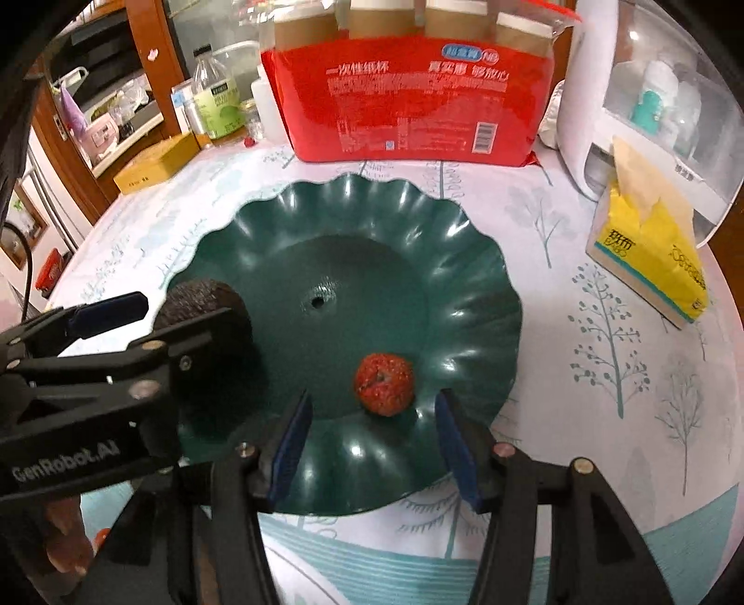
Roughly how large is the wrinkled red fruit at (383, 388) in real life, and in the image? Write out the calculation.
Real span ≈ 3.0 cm
Endpoints: (378, 414), (390, 354)
Span in the image = sqrt((390 - 378)^2 + (414 - 354)^2) = 61 px
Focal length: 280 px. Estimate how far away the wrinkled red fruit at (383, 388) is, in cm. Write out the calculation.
Distance = focal length * real span / span in the image = 280 * 3.0 / 61 = 13.8 cm
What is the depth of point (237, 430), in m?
0.141
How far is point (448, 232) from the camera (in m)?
0.190
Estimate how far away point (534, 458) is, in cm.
12.8
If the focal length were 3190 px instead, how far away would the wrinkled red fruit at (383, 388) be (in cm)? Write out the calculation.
Distance = focal length * real span / span in the image = 3190 * 3.0 / 61 = 156.9 cm
